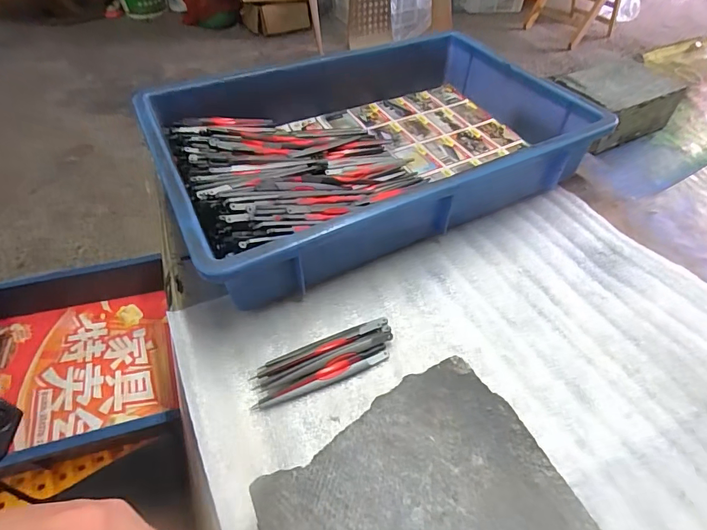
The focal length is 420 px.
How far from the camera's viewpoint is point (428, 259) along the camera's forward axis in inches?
15.71

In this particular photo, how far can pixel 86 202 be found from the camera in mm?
1324

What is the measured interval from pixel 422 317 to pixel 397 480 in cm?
15.5

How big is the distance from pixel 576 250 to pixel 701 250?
0.137 meters

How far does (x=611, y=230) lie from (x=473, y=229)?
148 millimetres

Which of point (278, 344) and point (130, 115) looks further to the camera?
point (130, 115)

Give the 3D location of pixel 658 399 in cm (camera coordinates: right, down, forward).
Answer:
(23.0, 10.1, 30.3)

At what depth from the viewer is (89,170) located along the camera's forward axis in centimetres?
145.8

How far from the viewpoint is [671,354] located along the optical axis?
0.324 meters

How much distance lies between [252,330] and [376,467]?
167 mm

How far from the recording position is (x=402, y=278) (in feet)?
1.266

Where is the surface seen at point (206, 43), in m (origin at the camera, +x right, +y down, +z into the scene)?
(-0.836, -1.272, 2.435)

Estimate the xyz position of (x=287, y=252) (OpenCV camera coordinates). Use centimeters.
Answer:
(-4.8, -0.9, 31.0)

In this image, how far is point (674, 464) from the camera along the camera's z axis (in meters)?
0.274

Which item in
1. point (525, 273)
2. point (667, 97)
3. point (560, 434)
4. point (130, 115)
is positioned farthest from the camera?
point (130, 115)

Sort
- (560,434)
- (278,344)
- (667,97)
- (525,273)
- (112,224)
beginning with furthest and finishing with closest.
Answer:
(112,224) > (667,97) > (525,273) > (278,344) > (560,434)

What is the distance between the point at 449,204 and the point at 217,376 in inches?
9.46

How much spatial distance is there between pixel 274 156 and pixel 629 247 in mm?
371

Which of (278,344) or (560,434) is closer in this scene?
(560,434)

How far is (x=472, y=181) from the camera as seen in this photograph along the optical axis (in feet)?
1.193

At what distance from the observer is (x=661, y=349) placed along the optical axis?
1.071ft

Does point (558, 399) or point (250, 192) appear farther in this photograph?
point (250, 192)

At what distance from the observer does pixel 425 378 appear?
260mm
